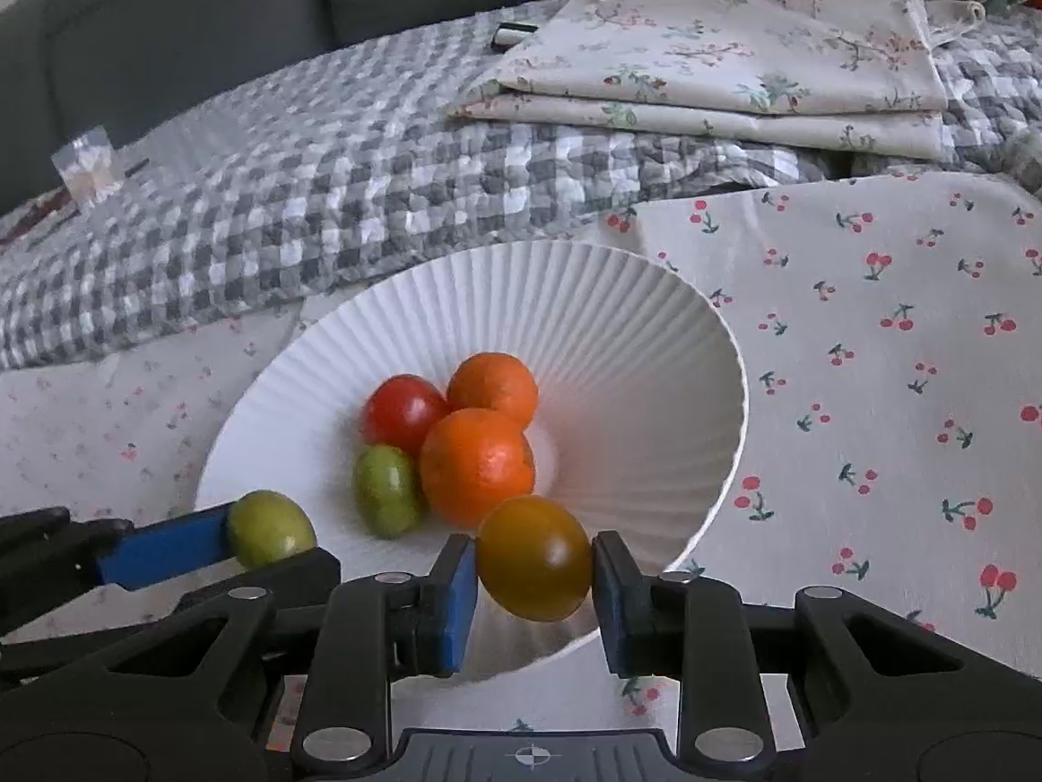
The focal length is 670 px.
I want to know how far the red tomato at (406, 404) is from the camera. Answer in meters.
0.251
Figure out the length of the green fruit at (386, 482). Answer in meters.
0.034
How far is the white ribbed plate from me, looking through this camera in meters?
0.231
